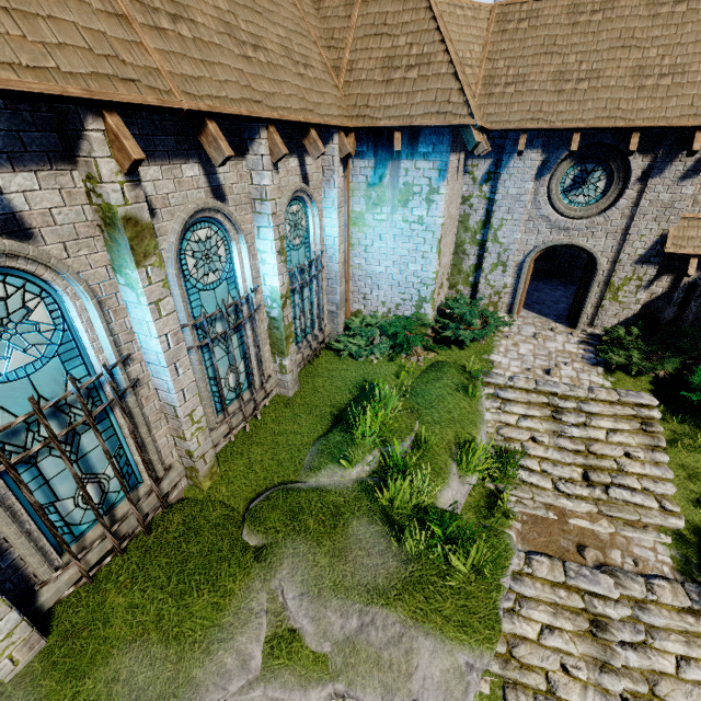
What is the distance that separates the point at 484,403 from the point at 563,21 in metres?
10.8

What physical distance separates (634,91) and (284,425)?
12.2 m

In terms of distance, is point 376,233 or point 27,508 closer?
point 27,508

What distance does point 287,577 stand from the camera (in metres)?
5.04

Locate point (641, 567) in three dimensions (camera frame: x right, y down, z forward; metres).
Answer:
(6.23, 4.66, 7.51)

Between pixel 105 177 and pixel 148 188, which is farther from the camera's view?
pixel 148 188

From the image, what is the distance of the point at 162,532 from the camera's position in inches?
225

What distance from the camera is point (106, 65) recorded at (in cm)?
372

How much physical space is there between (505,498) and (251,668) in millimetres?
6485

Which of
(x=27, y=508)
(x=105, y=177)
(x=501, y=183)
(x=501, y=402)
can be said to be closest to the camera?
(x=105, y=177)

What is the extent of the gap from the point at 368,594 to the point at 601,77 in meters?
13.2

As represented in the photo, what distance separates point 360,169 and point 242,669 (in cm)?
1052

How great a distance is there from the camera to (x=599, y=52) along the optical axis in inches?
368

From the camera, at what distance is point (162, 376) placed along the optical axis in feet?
17.1

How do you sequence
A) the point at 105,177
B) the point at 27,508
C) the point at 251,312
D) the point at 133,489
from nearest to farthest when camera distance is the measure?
the point at 105,177 < the point at 27,508 < the point at 133,489 < the point at 251,312

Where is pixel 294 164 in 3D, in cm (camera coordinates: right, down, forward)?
(-125, -411, 775)

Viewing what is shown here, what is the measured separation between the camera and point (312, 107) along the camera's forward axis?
734cm

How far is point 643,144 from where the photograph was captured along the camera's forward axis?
9.34 metres

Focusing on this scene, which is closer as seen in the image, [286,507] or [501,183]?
[286,507]

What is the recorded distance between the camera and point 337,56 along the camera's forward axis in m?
9.05

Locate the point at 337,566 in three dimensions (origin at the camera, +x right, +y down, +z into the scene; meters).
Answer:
(-0.18, 3.15, 5.11)

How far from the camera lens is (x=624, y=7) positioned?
9234 mm

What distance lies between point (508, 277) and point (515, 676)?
10517mm
